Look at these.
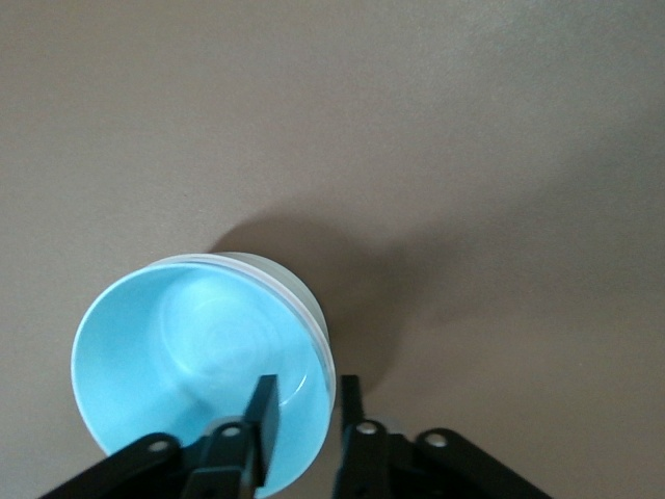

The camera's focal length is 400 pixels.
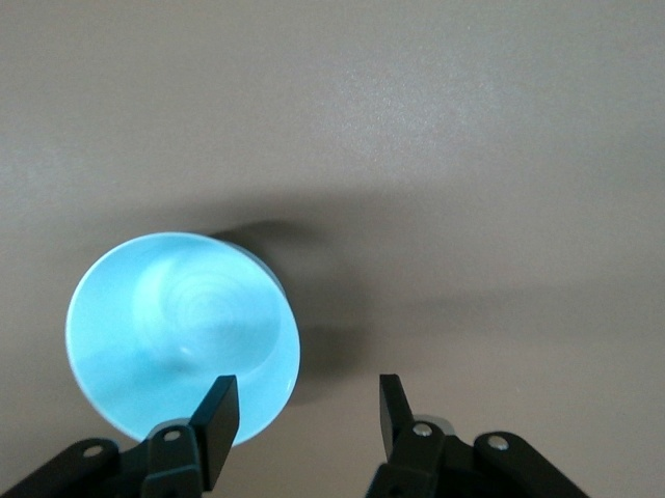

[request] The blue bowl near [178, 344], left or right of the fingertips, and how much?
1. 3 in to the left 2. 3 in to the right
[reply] 1.
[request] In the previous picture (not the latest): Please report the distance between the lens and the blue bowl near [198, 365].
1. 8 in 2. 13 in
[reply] 1.
